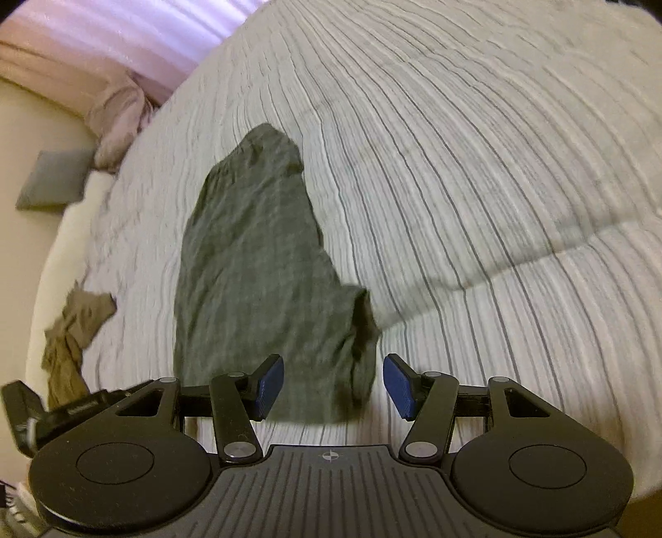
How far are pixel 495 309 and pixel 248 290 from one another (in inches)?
8.88

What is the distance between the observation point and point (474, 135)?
0.21 meters

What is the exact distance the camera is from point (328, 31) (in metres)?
0.43

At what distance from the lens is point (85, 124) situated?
1375 mm

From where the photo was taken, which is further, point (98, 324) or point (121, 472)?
point (98, 324)

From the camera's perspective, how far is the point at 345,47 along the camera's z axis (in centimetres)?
37.7

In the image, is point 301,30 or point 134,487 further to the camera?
point 301,30

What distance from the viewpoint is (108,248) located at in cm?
78.7

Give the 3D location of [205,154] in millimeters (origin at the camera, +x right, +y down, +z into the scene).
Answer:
(-247, -265, 551)

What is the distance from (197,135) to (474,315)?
2.337ft

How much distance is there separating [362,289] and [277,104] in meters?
0.37

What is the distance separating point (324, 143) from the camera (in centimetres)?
32.9

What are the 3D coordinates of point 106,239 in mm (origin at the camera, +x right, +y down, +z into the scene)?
(-730, -152, 826)

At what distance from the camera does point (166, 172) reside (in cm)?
68.3

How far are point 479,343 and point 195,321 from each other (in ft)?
1.06

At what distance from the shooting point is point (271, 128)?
1.298 ft

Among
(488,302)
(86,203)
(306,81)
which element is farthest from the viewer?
(86,203)

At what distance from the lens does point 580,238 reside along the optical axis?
148mm

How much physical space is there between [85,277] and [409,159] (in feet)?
3.39

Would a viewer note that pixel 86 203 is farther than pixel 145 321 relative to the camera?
Yes

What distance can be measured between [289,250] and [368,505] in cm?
25.4

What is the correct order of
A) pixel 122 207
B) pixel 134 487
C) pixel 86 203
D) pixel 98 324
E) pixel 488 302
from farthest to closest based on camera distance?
pixel 86 203 > pixel 122 207 > pixel 98 324 > pixel 488 302 > pixel 134 487

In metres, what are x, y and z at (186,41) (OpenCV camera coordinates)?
(-0.801, -1.385, 1.203)
